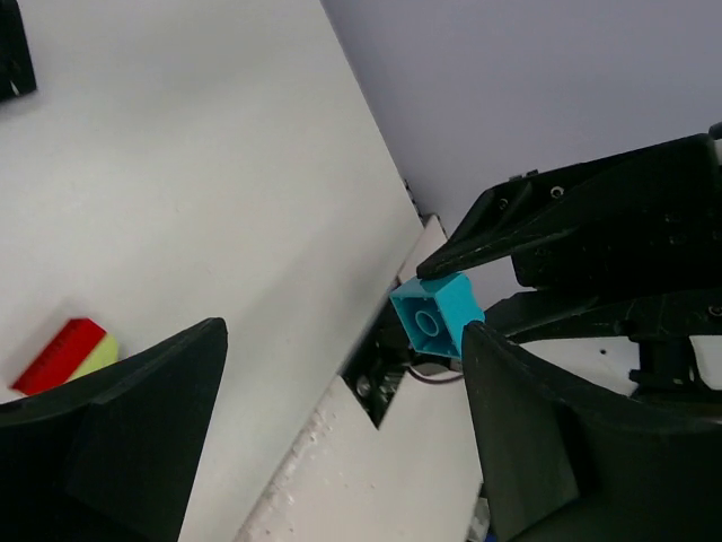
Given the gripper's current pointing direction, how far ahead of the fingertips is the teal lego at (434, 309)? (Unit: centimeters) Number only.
2.9
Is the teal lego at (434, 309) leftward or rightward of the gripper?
right
